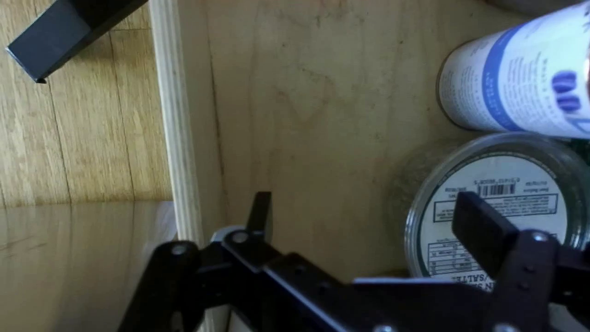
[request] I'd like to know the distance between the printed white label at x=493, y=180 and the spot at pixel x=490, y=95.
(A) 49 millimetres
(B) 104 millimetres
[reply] (A) 49 millimetres
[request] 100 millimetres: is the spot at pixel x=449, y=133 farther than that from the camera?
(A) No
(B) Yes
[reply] (B) Yes
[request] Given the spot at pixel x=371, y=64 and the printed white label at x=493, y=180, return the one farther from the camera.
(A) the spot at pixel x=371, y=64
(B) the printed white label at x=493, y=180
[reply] (A) the spot at pixel x=371, y=64
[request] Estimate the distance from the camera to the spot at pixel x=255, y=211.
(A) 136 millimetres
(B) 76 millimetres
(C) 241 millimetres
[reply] (A) 136 millimetres
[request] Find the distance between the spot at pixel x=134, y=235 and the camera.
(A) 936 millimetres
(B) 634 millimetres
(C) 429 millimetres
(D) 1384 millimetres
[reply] (B) 634 millimetres
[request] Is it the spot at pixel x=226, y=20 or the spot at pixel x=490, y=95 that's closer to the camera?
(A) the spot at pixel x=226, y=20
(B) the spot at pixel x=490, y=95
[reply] (B) the spot at pixel x=490, y=95
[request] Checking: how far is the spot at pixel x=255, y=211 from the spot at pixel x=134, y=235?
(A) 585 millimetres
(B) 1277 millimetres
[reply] (A) 585 millimetres
